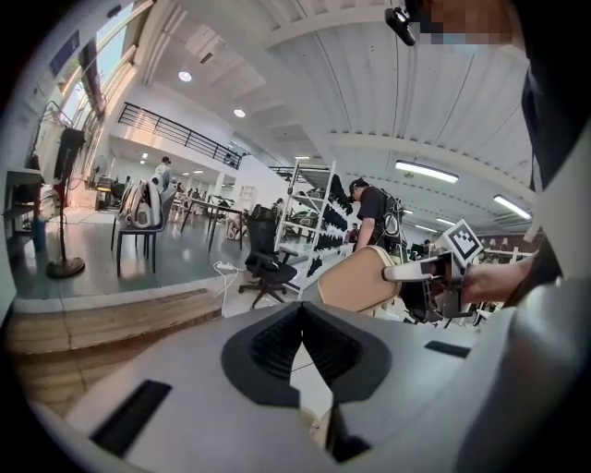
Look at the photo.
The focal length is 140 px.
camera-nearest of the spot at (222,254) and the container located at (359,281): The container located at (359,281).
